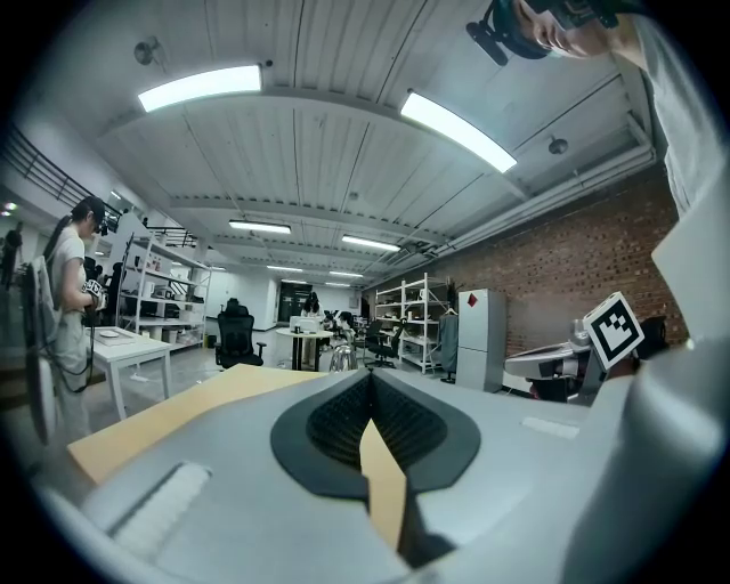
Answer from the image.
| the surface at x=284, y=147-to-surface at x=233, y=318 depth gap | 0.48 m |
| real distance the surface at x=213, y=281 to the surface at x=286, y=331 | 3.95 m |
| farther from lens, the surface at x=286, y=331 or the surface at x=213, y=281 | the surface at x=213, y=281 |
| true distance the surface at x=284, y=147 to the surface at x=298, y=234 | 2.37 m |
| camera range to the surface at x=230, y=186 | 2.01 m |
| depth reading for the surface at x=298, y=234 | 3.76 m |
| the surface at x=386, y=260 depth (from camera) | 4.84 m |
